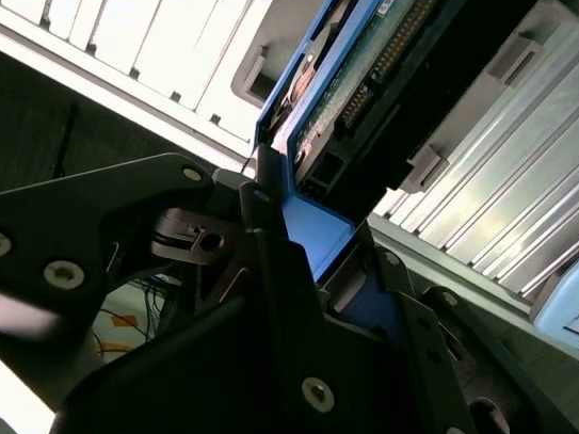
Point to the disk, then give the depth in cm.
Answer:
[378, 64], 11.5 cm

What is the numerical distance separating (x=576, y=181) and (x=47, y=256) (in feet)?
1.590

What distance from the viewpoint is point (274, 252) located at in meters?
0.092

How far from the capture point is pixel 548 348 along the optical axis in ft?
5.692

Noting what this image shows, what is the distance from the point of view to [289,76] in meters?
0.235

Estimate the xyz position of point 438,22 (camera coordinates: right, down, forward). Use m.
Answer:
(0.037, -0.048, 0.105)

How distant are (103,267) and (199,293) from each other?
3.7cm

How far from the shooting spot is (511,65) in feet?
1.118

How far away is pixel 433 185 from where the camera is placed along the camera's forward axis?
42.5 cm

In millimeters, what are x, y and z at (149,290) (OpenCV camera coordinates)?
(-455, 240, 1349)

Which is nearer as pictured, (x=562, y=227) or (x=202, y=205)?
(x=202, y=205)

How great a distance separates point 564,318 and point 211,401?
1.678 ft

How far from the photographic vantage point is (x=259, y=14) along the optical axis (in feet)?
1.120

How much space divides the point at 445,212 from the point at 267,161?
34.0 centimetres

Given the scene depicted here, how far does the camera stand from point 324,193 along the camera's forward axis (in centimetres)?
13.1

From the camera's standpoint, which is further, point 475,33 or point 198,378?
point 475,33

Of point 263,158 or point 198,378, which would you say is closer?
point 198,378

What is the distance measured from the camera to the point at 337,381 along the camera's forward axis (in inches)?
2.77
